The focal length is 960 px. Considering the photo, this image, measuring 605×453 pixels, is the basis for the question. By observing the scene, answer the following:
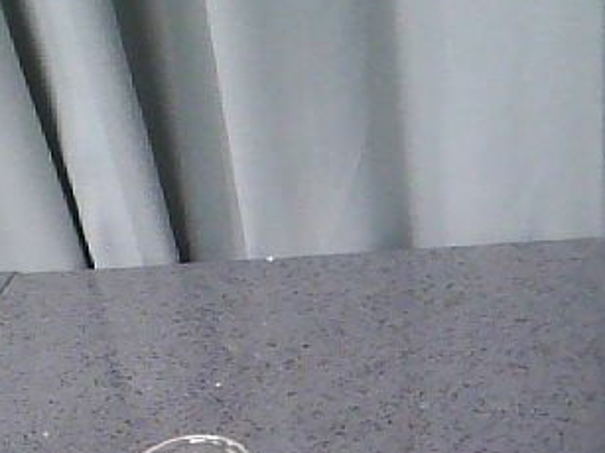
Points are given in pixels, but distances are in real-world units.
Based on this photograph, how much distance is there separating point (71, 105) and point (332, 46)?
173 mm

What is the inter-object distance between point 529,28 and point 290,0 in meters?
0.140

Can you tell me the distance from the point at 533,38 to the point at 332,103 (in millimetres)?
124

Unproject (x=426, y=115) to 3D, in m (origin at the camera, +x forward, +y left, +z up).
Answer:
(0.628, -0.079, 0.071)

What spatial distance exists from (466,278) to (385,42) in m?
0.155

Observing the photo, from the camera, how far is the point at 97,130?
626 mm

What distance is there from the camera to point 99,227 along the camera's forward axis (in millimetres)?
666

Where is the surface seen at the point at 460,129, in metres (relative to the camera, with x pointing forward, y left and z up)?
(0.621, -0.099, 0.061)

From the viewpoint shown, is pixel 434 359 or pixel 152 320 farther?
pixel 152 320

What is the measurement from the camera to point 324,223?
25.41 inches

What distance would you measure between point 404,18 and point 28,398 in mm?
319

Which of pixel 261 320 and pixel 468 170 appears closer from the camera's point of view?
pixel 261 320

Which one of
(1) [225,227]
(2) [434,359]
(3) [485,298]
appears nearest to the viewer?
(2) [434,359]

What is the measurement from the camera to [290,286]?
0.614m

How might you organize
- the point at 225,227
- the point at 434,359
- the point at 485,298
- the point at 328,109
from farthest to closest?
1. the point at 225,227
2. the point at 328,109
3. the point at 485,298
4. the point at 434,359

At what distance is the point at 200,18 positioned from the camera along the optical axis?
607 millimetres

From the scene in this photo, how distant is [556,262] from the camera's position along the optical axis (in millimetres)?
601

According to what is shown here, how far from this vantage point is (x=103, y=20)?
1.950 ft

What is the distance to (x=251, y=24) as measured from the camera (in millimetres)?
584

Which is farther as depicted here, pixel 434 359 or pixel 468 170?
pixel 468 170

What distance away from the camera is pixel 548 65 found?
583 mm

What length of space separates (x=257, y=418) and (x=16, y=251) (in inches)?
10.64

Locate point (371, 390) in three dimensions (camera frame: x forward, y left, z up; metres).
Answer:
(0.501, -0.036, -0.086)
